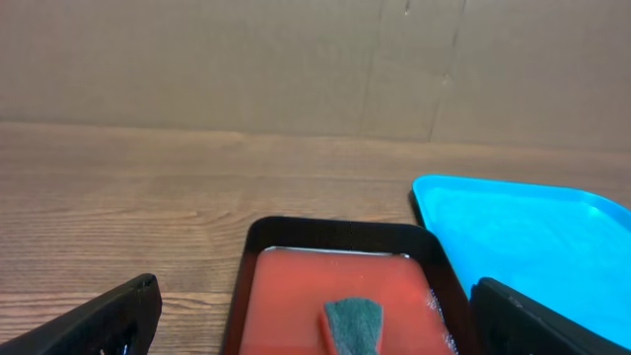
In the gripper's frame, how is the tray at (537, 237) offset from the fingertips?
27.6 centimeters right; 16.8 centimeters down; 25.3 centimeters forward.
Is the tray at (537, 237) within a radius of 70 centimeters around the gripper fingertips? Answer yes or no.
Yes.
